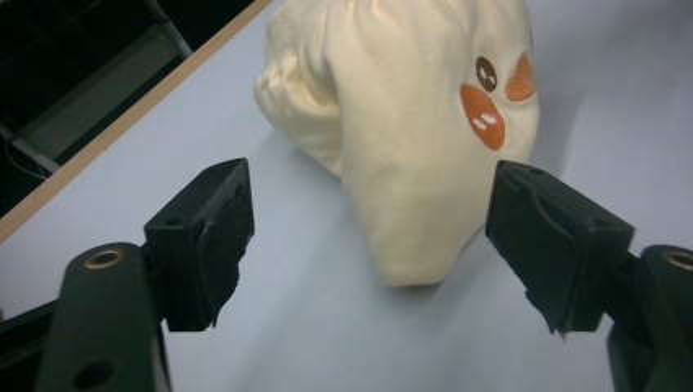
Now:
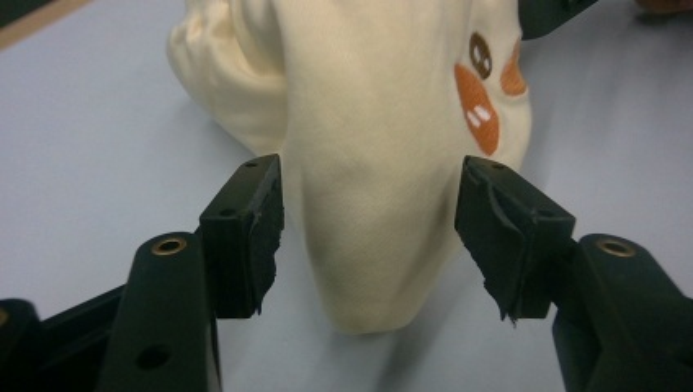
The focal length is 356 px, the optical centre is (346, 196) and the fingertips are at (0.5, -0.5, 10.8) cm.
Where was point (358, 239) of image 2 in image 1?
[395, 217]
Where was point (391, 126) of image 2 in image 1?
[413, 135]
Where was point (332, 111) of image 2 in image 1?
[371, 129]
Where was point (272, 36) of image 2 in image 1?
[328, 79]
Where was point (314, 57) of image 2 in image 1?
[356, 94]
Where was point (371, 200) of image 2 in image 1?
[402, 188]
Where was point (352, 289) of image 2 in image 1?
[393, 253]
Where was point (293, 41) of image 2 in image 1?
[341, 84]
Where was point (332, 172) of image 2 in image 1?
[374, 170]
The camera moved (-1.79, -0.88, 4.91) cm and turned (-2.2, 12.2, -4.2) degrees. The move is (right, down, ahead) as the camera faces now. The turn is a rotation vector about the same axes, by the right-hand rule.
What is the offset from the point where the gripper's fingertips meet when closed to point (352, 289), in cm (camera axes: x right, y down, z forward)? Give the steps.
In image 1: (393, 253)
Lens distortion: small
With the camera's turn undone = (393, 253) rotated by (2.2, -12.2, 4.2) degrees = (313, 239)
Parallax in y = 239 - 289 = -50 px
Pixels from centre = 239 - 196 = 43 px
Depth = (focal length * move down - pixels from centre * move ahead) / parallax = (356 * (-0.88) - 43 * 4.91) / (-50) = (-313.28 - 211.13) / (-50) = -524.41 / (-50) = 10.5 cm
Right of the camera = (x - centre x) * depth / focal length = (352 - 346) * 10.5 / 356 = 0.2 cm
Down from the camera = (y - centre y) * depth / focal length = (289 - 196) * 10.5 / 356 = 2.7 cm
Offset = (right, down, depth) - fingertips = (0.2, 2.7, 10.5) - (0.5, -0.5, 10.8) = (-0.3, 3.2, -0.3) cm
Between the fingers? no
